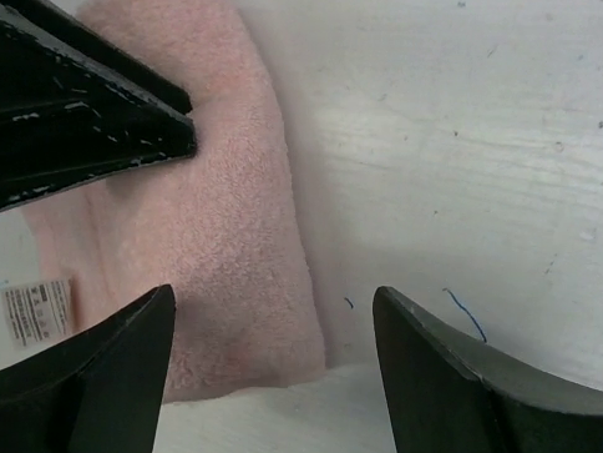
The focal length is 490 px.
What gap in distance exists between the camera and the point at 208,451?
0.725ft

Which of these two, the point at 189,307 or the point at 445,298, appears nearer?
the point at 189,307

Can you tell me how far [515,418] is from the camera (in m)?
0.06

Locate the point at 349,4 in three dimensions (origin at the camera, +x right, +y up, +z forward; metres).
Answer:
(0.020, 0.091, 0.204)

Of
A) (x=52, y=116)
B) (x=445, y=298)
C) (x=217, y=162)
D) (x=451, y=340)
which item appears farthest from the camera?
(x=445, y=298)

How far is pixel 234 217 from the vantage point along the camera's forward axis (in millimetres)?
158

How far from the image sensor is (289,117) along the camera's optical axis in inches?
8.37

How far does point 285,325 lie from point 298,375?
1.8 centimetres

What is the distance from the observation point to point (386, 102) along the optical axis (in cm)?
19.6

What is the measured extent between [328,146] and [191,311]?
3.58 inches

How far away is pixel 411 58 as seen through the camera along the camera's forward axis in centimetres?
19.3

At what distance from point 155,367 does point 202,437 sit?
11.7 centimetres

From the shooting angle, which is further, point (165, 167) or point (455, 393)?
point (165, 167)

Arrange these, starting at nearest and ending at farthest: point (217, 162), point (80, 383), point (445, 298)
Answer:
point (80, 383) → point (217, 162) → point (445, 298)

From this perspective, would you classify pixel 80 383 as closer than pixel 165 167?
Yes

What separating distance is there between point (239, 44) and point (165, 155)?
5.7 cm

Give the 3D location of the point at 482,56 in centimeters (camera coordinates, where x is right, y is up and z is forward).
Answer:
(6.6, 6.2, 18.3)

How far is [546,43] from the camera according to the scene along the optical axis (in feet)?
0.57

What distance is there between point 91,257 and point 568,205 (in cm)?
20.9

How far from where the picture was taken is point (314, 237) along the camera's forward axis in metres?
0.21

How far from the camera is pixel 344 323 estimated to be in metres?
0.20

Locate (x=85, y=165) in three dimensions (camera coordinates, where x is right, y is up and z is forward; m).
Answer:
(-0.068, 0.019, 0.152)

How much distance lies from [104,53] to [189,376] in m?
0.11
